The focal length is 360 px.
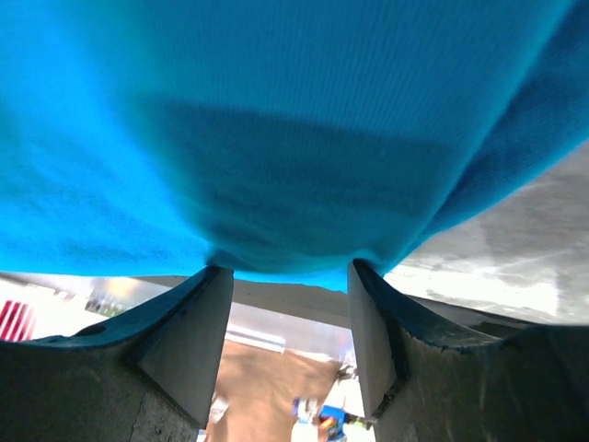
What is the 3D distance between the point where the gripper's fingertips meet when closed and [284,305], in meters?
0.145

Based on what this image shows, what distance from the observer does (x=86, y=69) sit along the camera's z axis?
67mm

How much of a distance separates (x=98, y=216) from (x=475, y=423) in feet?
0.380

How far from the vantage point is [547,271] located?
0.127 metres

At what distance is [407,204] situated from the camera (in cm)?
9.3

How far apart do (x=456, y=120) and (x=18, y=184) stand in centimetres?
11.7

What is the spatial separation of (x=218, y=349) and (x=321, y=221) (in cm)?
5.9

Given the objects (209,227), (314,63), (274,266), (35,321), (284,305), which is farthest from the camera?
(35,321)

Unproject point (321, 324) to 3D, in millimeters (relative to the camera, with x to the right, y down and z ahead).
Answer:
(17, 92, 315)

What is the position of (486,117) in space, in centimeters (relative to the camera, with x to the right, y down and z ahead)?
(3.4, -1.9, 6.7)

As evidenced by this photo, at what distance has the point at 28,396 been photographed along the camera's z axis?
44mm

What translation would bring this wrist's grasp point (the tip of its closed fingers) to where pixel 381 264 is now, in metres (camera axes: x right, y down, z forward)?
(0.035, -0.002, -0.015)

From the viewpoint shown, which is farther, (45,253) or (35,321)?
(35,321)

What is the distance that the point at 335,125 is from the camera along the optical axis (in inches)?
2.89

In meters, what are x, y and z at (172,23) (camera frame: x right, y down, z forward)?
(-0.020, -0.031, 0.056)

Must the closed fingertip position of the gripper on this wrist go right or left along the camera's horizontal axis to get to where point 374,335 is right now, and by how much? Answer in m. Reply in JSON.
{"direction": "right", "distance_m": 0.024}

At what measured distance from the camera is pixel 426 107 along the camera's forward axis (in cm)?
6.7

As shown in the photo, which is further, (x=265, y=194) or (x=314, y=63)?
(x=265, y=194)

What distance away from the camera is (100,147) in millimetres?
88

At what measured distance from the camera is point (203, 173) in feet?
0.298

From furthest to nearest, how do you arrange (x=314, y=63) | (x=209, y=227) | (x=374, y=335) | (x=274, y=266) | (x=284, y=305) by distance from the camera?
(x=284, y=305) > (x=274, y=266) > (x=209, y=227) > (x=374, y=335) > (x=314, y=63)

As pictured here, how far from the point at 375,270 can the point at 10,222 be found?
130 millimetres

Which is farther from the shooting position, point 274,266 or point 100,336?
point 274,266

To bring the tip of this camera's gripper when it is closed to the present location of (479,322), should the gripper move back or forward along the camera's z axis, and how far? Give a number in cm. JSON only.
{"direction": "forward", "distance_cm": 5.7}

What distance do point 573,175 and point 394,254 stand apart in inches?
2.20

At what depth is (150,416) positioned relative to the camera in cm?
7.2

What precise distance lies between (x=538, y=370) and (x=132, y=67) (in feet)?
0.243
